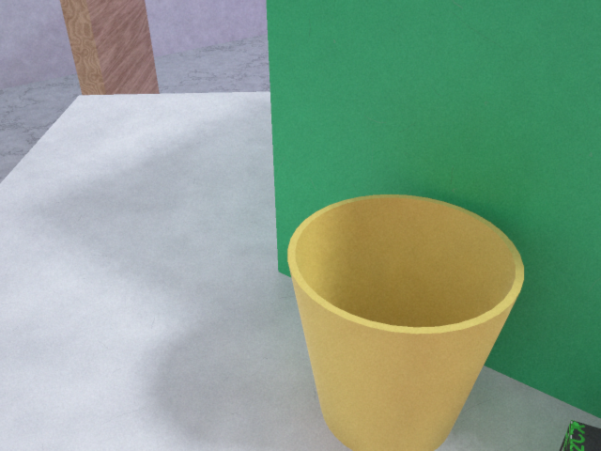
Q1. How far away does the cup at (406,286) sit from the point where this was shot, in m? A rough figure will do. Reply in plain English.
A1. 0.27 metres, roughly.

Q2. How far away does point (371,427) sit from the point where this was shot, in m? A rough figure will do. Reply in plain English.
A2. 0.23 metres, roughly.

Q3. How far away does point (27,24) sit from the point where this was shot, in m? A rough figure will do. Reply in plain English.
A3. 3.31 metres, roughly.

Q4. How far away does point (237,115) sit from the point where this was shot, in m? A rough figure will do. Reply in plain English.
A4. 0.58 metres, roughly.

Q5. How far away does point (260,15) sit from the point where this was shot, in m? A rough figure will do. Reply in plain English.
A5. 4.27 metres, roughly.

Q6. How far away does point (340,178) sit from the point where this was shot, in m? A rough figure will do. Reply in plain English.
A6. 0.29 metres, roughly.

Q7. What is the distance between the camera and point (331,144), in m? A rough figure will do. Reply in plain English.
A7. Somewhere near 0.28 metres.

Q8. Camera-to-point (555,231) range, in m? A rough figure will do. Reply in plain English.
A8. Its depth is about 0.23 metres.

